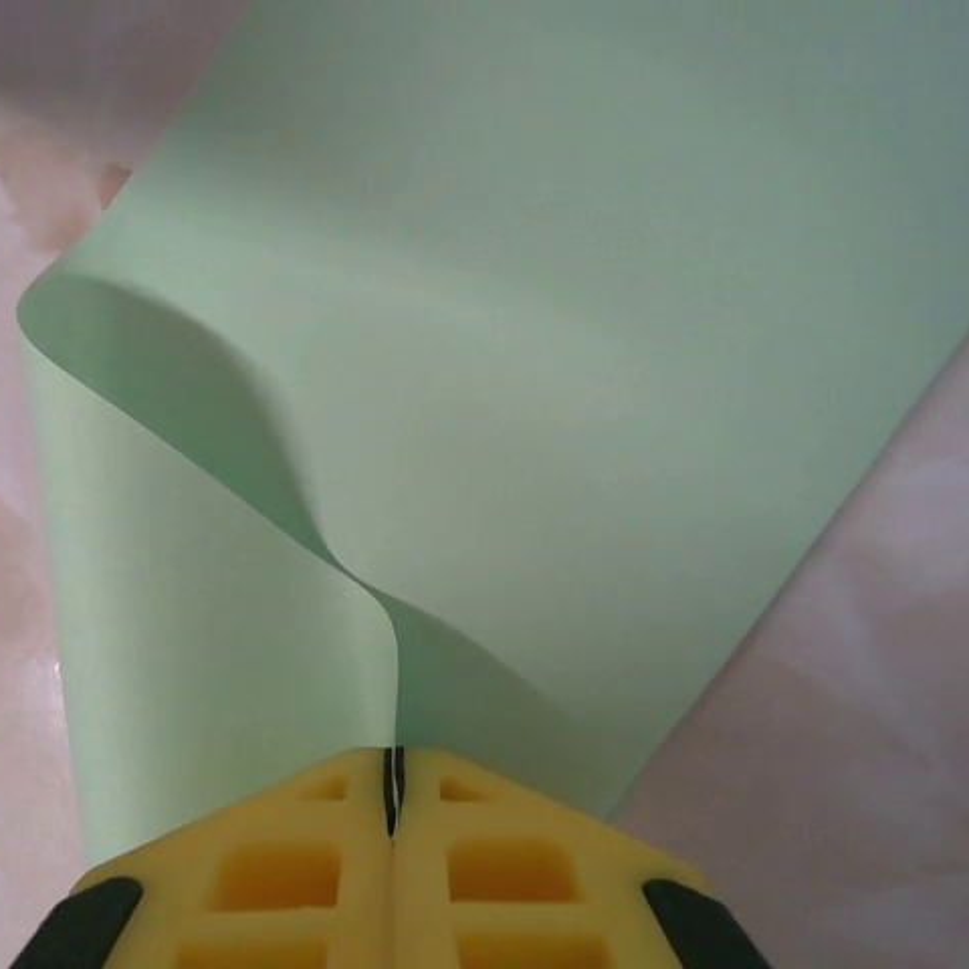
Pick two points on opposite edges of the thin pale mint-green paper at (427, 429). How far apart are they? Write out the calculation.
Actual size ≈ 10.7 cm
Edge pixels: (39, 429), (893, 429)
Size in the image = 893 - 39 = 854 px
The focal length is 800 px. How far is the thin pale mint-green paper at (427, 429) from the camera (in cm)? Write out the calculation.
Depth = focal length × actual size / size in the image = 800 × 10.7 / 854 = 10.0 cm
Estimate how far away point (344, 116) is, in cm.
10.3
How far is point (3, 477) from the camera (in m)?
0.11
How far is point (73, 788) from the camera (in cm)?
10.7
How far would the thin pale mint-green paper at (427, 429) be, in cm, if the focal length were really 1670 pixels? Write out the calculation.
Depth = focal length × actual size / size in the image = 1670 × 10.7 / 854 = 20.9 cm
